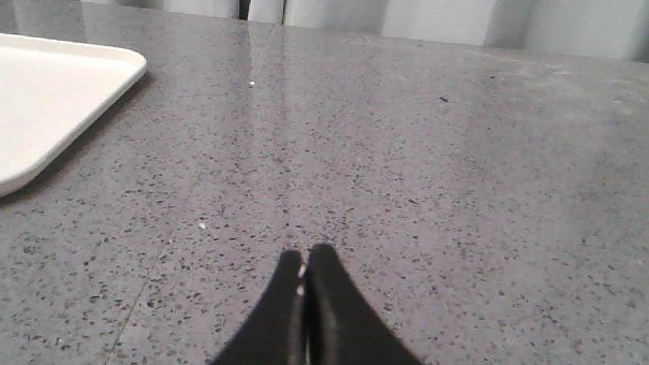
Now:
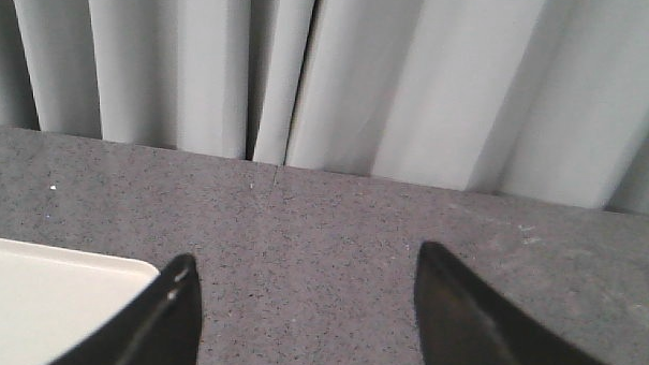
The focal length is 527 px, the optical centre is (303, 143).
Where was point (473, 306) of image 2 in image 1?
on the gripper
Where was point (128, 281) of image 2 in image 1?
[104, 71]
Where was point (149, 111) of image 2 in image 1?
out of view
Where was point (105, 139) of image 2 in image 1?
[84, 4]
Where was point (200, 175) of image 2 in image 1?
[188, 25]
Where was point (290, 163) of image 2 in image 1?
[288, 23]
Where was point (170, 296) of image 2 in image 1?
on the gripper
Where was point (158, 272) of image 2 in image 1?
[140, 58]
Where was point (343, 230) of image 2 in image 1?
[352, 59]
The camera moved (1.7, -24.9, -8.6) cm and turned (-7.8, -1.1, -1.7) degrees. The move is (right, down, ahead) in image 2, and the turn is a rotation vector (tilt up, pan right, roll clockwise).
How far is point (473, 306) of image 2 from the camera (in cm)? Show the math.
Same point in image 1: it moves with the camera, so can't triangulate
Depth ≈ 8.5 cm
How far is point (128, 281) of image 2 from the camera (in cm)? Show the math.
Same point in image 1: (104, 71)
Lens distortion: small
With the camera's turn undone = (104, 71) rotated by (7.8, 1.1, 1.7) degrees = (113, -9)
Disparity in y = -9 - 281 = -290 px
Pixels from centre = -9 - 143 = -152 px
Depth = (focal length · move down - pixels from centre · move ahead) / disparity = (527 · (-24.9) - (-152) · (-8.6)) / (-290) = (-13122.3 - 1307.2) / (-290) = -14429.5 / (-290) = 49.8 cm
